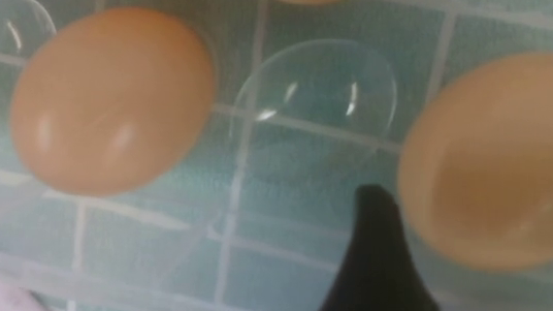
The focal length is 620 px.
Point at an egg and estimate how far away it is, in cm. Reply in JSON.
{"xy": [114, 99], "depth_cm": 14.0}
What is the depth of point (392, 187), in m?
0.17
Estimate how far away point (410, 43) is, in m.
0.16
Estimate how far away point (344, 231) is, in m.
0.17
